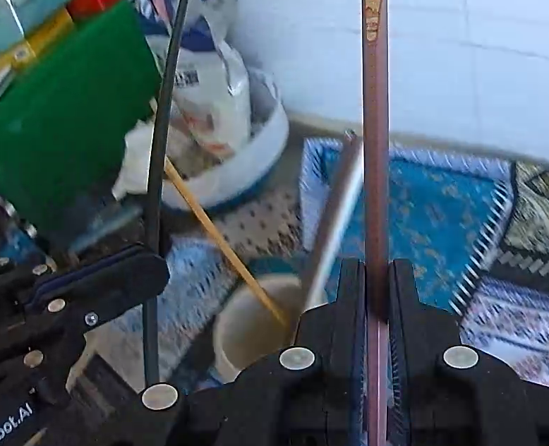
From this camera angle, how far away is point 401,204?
0.45 meters

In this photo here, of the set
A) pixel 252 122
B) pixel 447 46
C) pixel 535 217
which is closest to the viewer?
pixel 447 46

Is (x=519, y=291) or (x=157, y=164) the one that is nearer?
(x=157, y=164)

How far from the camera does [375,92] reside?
109 millimetres

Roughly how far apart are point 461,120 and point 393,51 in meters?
0.09

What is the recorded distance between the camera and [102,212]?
52.4 centimetres

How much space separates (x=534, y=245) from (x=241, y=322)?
0.892 feet

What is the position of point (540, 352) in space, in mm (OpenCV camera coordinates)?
(210, 115, 299)

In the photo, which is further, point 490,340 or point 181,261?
point 181,261

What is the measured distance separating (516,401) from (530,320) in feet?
1.01

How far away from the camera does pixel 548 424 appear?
0.200 feet

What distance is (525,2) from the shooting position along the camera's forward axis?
236mm

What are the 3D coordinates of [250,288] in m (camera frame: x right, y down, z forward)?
(-0.020, 0.051, 0.340)

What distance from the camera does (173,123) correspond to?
529 mm

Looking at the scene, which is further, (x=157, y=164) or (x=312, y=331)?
(x=157, y=164)

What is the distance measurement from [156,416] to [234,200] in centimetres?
44.3

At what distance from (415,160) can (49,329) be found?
0.37m

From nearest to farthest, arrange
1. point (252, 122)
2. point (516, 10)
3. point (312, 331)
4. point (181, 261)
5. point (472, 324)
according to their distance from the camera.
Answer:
point (312, 331), point (516, 10), point (472, 324), point (252, 122), point (181, 261)

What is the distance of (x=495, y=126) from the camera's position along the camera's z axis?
34.5cm

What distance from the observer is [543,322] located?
0.31 metres

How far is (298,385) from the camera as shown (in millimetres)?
77

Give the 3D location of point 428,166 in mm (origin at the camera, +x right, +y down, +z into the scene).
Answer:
(156, -57, 419)

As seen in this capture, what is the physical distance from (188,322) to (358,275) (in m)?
0.38
